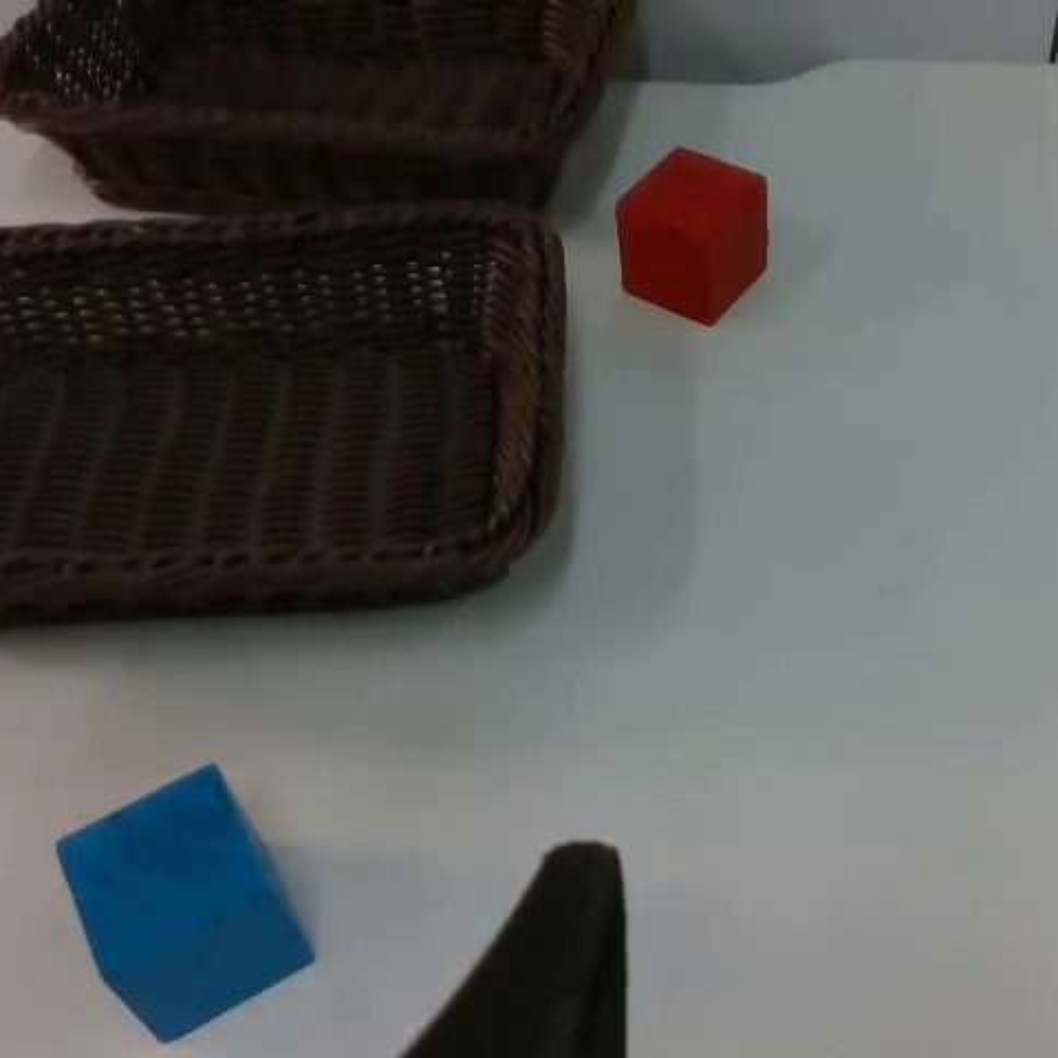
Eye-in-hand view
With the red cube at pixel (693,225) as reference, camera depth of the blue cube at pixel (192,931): closer.
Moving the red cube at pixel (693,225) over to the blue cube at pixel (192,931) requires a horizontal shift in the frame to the left.
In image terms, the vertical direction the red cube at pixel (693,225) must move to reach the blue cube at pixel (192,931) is down.
